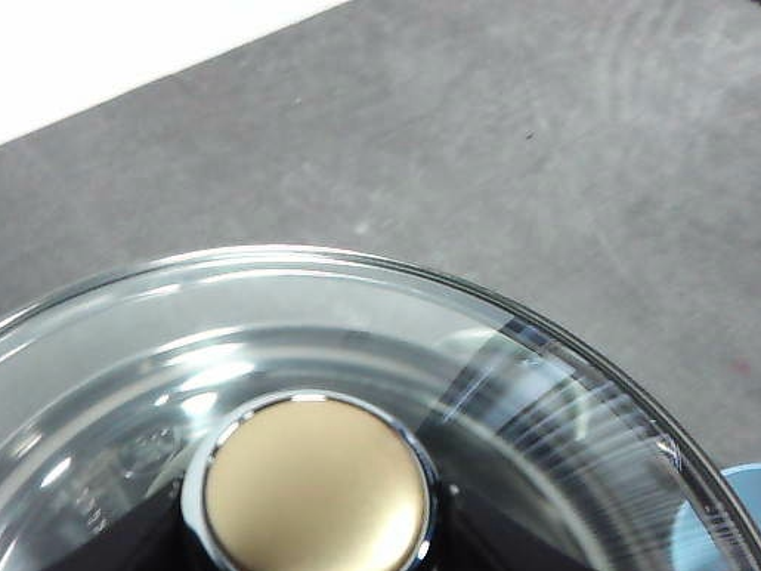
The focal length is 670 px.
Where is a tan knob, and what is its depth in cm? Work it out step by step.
Location: (316, 499)
Endpoints: (213, 455), (418, 543)
Span in the image = √((418 − 213)² + (543 − 455)²) = 223 px
Real span ≈ 3.5 cm
Distance from the camera = focal length × real span ÷ span in the image = 670 × 3.5 ÷ 223 = 10.5 cm
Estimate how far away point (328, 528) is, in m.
0.101
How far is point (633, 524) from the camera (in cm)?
15.0
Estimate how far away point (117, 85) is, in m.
0.623
